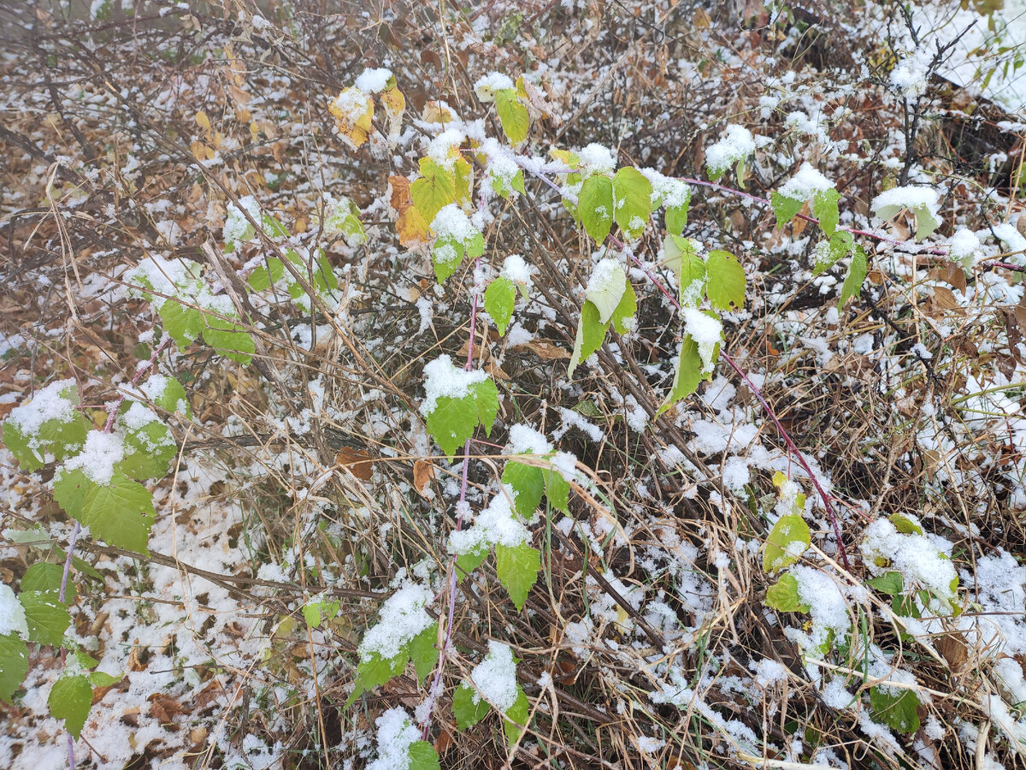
viewer distance to the thorny stem @ (457, 528): 0.509 meters
closer one (the yellow leaf @ (406, 215), the pair of green leaves @ (602, 311)): the pair of green leaves
viewer distance to the fresh snow clump @ (397, 622): 0.492 meters
